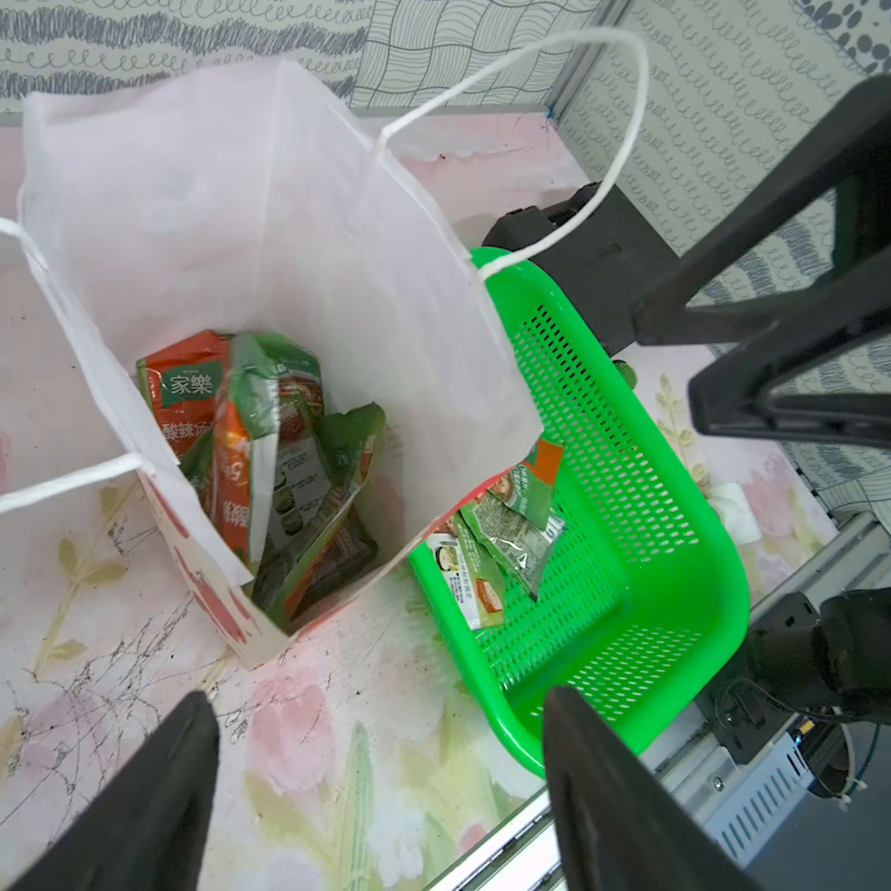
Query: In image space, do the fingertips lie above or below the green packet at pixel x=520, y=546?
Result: Below.
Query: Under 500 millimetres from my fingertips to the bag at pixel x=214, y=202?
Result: Yes.
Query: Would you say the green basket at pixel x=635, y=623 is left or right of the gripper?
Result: right
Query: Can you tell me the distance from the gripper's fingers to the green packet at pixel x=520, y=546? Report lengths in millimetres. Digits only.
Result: 337
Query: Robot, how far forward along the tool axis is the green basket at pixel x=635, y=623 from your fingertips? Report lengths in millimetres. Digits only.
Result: 268
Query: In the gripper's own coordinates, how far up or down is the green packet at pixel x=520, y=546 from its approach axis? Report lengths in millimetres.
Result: down 174
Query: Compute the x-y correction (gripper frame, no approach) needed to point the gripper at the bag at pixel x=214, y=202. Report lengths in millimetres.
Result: left 89 / up 71
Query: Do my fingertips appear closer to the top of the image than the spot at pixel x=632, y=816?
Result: Yes.
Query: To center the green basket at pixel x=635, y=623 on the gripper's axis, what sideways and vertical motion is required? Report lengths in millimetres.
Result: right 231 / down 259
